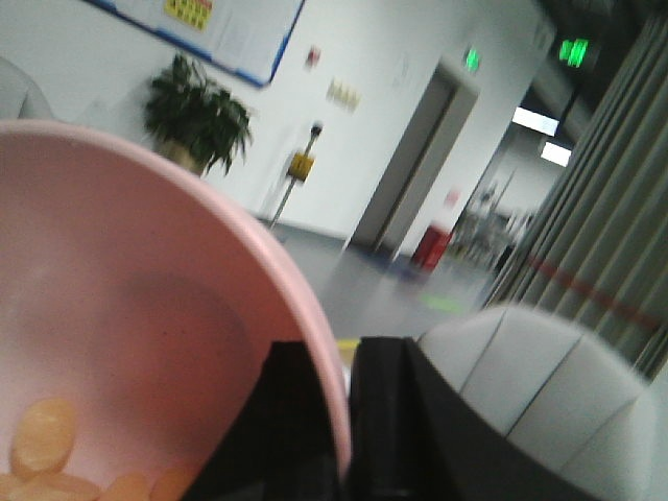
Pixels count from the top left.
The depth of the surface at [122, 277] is 151 millimetres.
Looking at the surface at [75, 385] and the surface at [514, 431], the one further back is the surface at [514, 431].
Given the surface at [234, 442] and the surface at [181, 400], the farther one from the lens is the surface at [181, 400].
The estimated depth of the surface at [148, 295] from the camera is 151 millimetres.
